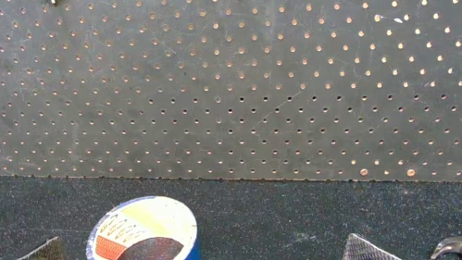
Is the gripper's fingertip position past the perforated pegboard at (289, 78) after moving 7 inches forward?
No.
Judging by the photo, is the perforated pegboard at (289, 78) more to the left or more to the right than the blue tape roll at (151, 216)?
Right.
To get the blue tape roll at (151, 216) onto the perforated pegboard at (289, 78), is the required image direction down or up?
Up.
